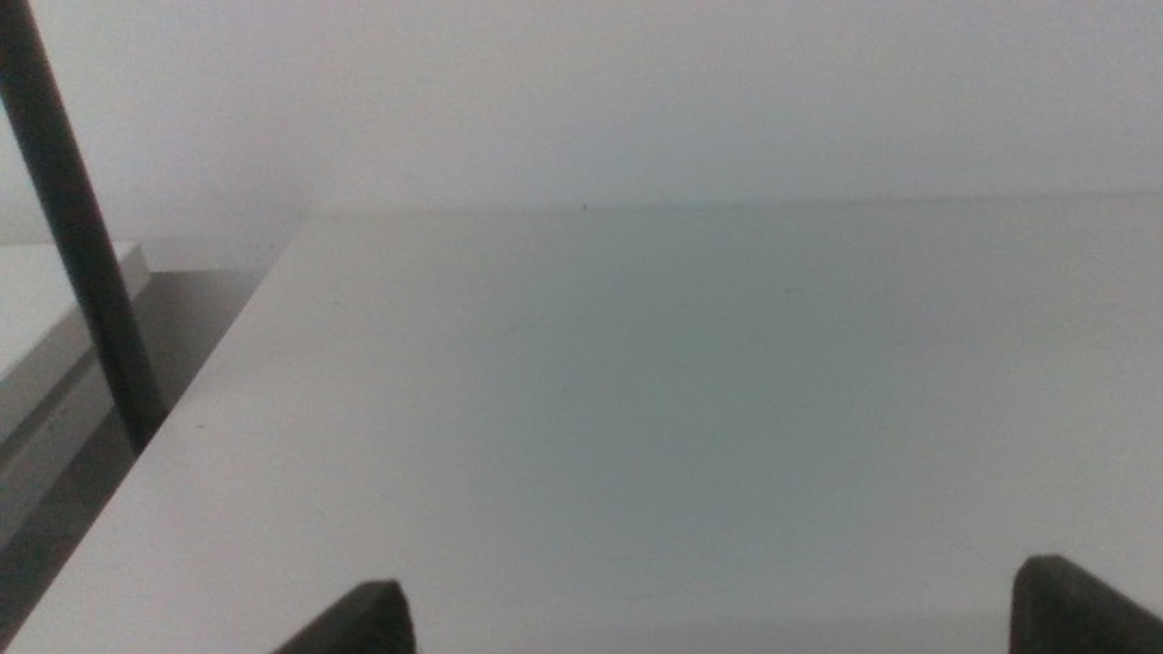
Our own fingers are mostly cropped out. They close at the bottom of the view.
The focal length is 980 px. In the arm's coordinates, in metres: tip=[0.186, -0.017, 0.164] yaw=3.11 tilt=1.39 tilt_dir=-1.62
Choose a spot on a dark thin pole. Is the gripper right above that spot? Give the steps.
Dark thin pole: pixel (31, 96)
Going straight down, the gripper lands: below the picture
Error right in the picture ≈ -0.260 m
Error up in the picture ≈ 0.305 m
Picture right, in the arm's axes = (cos(yaw), sin(yaw)) = (cos(3.11), sin(3.11)) = (-1.000, 0.032)
Picture up, in the arm's axes = (-sin(yaw), cos(yaw)) = (-0.032, -1.000)
Move = error right * picture right + error up * picture up = -0.260 * (-1.000, 0.032) + 0.305 * (-0.032, -1.000) = (0.250, -0.313) m
Goal = tip + move = (0.186, -0.017) + (0.250, -0.313) = (0.436, -0.330) m
Length of the move = sqrt(0.250^2 + (-0.313)^2) = 0.401 m
Lined up (within 0.02 m)? 0.401 >= 0.02, so no
